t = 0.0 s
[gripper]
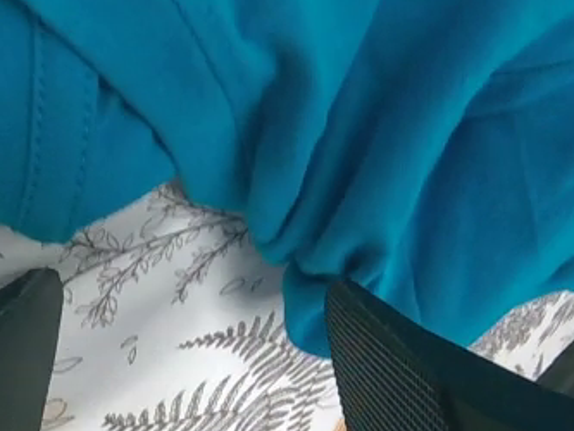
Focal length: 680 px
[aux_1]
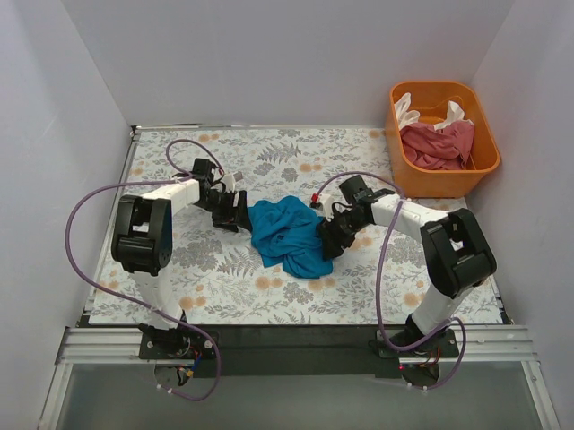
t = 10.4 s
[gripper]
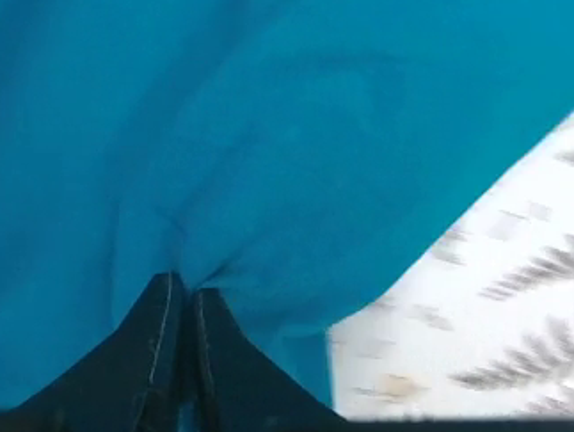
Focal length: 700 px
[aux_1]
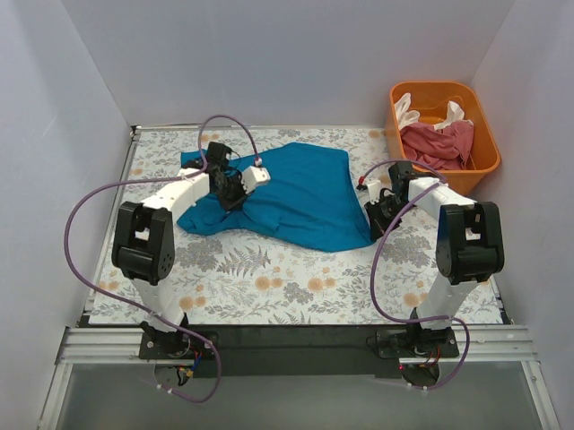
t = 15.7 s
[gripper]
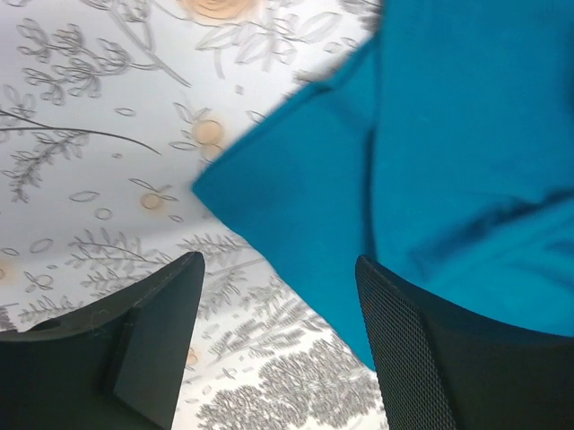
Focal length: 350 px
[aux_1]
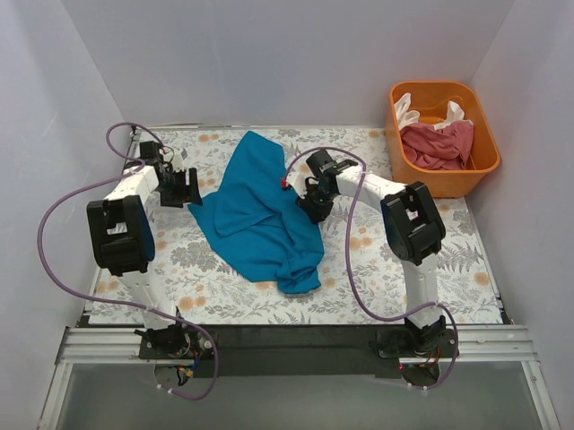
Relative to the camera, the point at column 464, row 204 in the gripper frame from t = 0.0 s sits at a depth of 161mm.
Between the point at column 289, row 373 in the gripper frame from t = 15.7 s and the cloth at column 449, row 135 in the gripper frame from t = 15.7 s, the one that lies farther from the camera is the point at column 289, row 373 in the gripper frame from t = 15.7 s.
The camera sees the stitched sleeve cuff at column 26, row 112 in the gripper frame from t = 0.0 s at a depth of 107mm.
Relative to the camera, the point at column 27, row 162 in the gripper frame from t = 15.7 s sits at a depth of 146mm.
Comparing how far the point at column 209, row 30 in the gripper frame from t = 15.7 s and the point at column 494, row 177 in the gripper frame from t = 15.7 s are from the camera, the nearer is the point at column 209, row 30 in the gripper frame from t = 15.7 s.
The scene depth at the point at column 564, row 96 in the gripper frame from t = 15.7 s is 205mm.
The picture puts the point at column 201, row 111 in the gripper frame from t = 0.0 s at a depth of 123mm.
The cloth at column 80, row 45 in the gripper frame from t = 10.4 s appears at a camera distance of 178mm.
